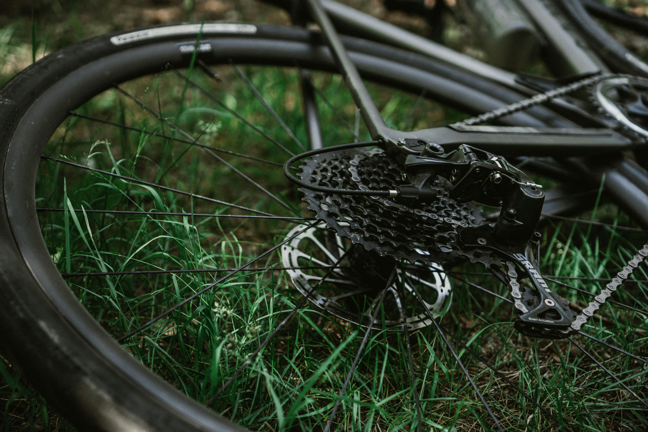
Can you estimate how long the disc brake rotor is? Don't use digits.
sixteen centimetres
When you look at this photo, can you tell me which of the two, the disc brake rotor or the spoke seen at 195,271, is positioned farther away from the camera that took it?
the disc brake rotor
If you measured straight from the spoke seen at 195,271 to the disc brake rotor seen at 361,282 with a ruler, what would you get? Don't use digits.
sixteen centimetres
